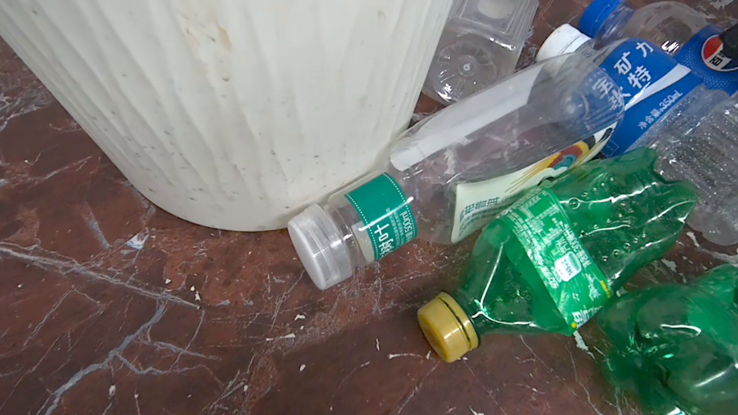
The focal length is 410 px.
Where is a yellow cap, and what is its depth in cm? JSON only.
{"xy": [444, 324], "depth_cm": 20.3}
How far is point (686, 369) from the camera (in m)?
0.176
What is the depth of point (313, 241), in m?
0.201
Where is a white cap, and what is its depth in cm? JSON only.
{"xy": [315, 233], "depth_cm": 20.2}
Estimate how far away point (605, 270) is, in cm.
21.5
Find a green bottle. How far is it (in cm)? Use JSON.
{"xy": [598, 223], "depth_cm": 21.9}
